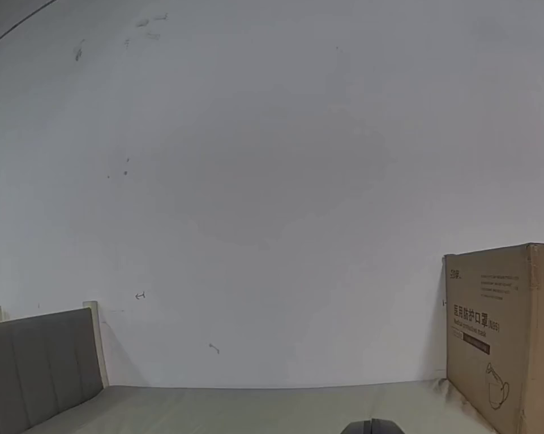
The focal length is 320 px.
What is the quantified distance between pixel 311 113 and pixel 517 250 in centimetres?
97.5

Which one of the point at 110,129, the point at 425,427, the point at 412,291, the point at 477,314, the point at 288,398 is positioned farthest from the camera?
the point at 110,129

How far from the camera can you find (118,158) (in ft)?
4.816

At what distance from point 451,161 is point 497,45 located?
0.769m

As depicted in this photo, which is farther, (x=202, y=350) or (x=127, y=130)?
(x=127, y=130)

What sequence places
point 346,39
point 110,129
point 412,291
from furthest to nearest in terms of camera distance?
point 110,129 > point 346,39 > point 412,291

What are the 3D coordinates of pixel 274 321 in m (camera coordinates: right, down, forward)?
(0.002, 0.393, 1.189)

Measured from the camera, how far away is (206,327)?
1239mm

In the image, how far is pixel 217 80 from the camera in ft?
4.703

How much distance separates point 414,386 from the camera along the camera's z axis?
3.192 ft

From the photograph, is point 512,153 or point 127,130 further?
point 127,130

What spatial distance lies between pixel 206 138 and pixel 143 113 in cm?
39.9

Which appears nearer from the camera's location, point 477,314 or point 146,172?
point 477,314

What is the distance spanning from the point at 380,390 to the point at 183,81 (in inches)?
62.66

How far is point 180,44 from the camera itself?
60.40 inches

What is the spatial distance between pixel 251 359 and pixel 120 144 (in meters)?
1.156

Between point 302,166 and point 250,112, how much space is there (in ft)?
1.118

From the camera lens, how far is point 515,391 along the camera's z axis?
49.7cm

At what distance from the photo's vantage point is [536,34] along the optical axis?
1205 millimetres

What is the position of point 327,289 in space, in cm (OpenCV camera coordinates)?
(20.5, 27.1, 117.1)

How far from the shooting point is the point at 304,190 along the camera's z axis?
1256 mm

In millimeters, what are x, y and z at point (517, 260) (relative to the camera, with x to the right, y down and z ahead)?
(538, 74, 564)

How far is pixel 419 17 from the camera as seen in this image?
52.27 inches
